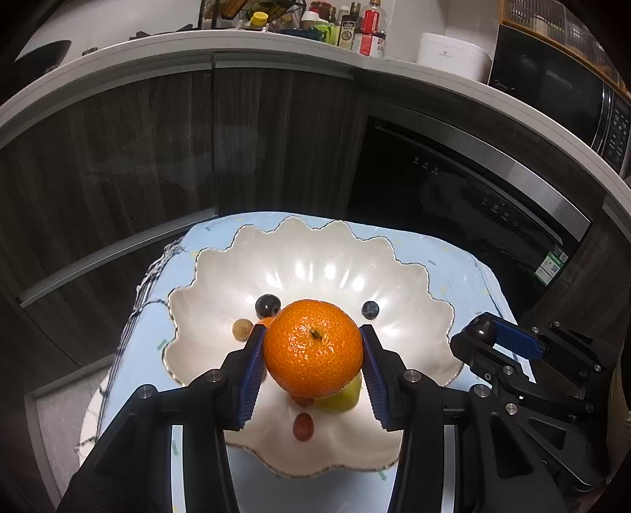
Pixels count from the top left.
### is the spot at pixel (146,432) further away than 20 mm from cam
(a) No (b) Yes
b

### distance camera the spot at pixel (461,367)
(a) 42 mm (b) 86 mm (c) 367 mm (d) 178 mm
d

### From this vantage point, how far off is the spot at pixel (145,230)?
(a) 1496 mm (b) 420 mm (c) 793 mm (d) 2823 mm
b

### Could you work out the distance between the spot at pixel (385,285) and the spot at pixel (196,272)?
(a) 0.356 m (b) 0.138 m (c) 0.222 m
c

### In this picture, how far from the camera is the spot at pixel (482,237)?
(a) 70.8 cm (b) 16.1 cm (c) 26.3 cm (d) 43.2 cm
d

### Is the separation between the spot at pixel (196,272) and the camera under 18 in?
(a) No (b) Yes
b

